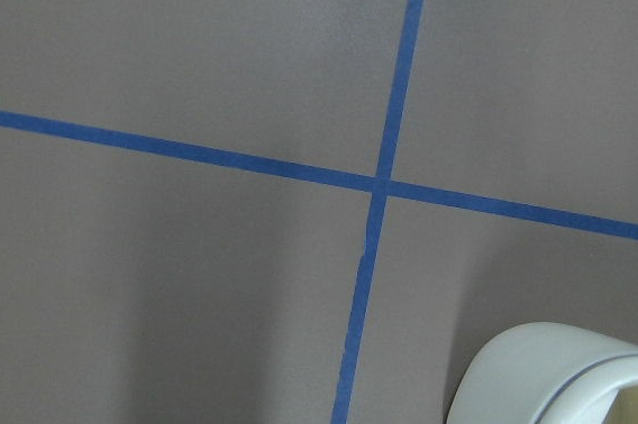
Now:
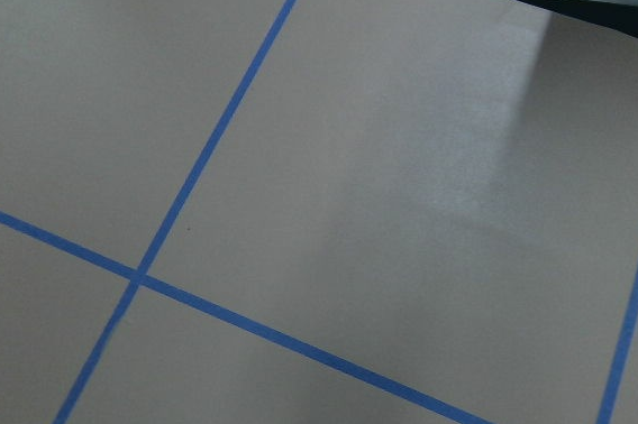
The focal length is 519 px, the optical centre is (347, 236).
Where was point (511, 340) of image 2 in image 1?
[270, 51]
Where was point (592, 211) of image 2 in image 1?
out of view
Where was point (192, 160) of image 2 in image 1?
out of view
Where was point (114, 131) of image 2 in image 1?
out of view
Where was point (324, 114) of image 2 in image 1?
out of view
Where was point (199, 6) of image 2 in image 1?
out of view
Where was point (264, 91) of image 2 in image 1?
out of view
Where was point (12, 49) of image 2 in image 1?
out of view
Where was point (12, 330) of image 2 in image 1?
out of view
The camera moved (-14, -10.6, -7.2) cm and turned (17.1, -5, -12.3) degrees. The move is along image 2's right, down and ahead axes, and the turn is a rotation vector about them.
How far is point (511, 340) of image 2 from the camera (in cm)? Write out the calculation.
In image 1: (270, 51)
Lens distortion: small
With the camera's turn undone = (270, 51) rotated by (-17.1, 5, 12.3) degrees = (341, 206)
Disparity in x = 341 − 511 = -170 px
Pixels from centre = 341 − 347 = -6 px
Depth = (focal length × move right − pixels from centre × move ahead) / disparity = (519 × (-14) − (-6) × (-7.2)) / (-170) = (-7266 − 43.2) / (-170) = -7309.2 / (-170) = 43.0 cm
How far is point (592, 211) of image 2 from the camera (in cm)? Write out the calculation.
In image 1: out of view, so can't triangulate
Depth by eye ≈ 46.0 cm
